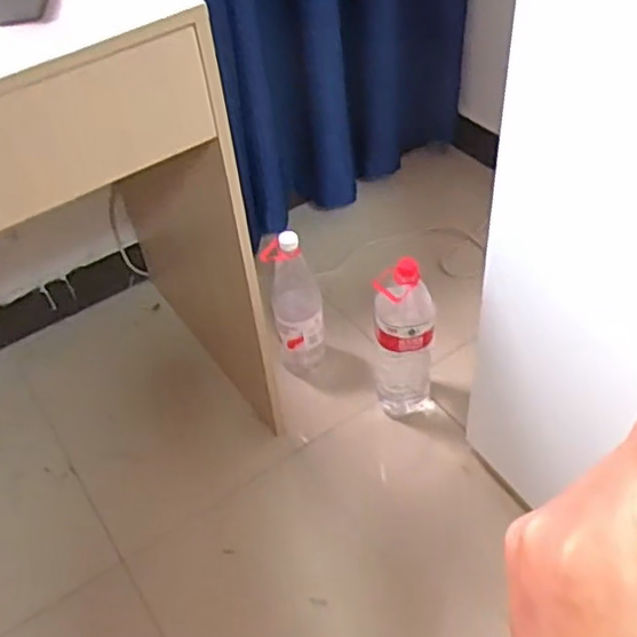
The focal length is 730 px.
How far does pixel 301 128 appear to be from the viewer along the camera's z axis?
1545 millimetres

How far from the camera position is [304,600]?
3.586 feet

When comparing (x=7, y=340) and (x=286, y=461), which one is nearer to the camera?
(x=286, y=461)

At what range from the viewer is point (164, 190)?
4.071 feet

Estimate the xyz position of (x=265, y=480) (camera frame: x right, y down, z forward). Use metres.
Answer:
(-0.090, 0.278, 1.268)

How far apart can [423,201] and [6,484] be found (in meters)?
1.12

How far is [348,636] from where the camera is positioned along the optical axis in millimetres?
1048

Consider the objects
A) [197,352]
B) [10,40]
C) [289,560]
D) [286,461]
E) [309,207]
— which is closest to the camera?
[10,40]

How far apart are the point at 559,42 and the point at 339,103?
88.9 cm

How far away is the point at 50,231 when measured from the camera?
1.50 metres

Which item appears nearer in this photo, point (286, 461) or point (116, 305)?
point (286, 461)

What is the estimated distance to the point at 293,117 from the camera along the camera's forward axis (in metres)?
1.52

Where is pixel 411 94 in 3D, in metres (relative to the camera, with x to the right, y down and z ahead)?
(0.217, -0.525, 1.706)

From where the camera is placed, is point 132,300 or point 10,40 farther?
point 132,300

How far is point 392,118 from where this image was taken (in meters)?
1.70

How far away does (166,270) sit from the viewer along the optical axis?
1.49 m

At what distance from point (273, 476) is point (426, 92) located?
981mm

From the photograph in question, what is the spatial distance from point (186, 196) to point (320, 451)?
0.49 meters

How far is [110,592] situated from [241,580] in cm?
19.7

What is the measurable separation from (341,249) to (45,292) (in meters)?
0.66

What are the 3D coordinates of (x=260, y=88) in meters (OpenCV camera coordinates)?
(-0.114, -0.449, 1.426)

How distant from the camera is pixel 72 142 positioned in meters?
0.80

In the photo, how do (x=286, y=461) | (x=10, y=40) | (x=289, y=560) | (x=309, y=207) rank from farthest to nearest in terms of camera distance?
(x=309, y=207) > (x=286, y=461) > (x=289, y=560) > (x=10, y=40)
